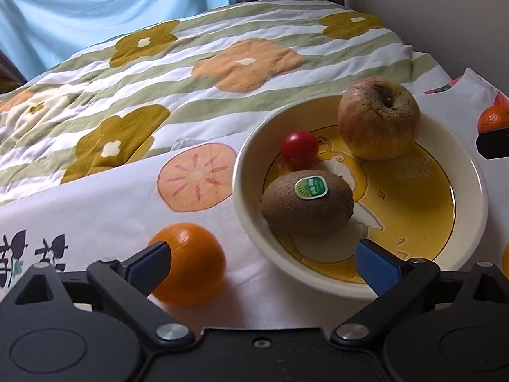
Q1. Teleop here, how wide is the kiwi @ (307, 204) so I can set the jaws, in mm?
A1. 64 millimetres or so.

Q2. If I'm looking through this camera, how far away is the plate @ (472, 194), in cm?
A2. Estimated at 19.7 centimetres.

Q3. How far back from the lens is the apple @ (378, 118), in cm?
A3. 21.4 centimetres, roughly.

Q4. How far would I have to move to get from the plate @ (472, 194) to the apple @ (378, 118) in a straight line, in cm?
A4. Roughly 9.8 centimetres in a straight line.

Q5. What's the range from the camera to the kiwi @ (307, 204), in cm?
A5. The depth is 19.4 centimetres.

